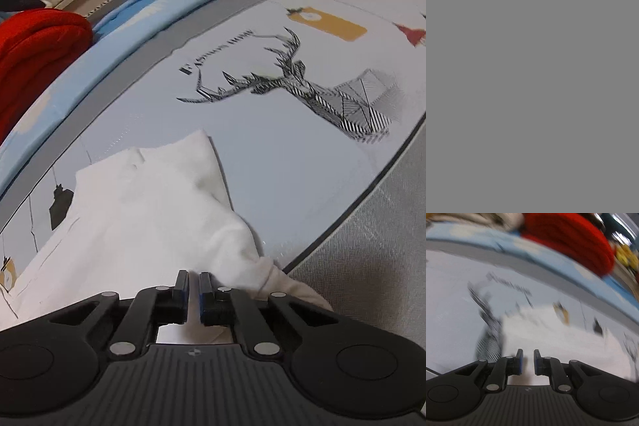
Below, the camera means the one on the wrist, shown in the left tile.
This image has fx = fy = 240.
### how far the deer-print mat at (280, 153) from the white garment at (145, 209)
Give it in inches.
Estimated: 4.9 in.

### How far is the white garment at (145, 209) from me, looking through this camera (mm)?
That's 204 mm.

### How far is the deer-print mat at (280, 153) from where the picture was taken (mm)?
It's about 198 mm away.

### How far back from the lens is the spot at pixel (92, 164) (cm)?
Somewhere near 27.0 cm.

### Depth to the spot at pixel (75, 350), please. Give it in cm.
Roughly 4.9 cm from the viewpoint.

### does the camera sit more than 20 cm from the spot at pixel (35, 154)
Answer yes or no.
yes

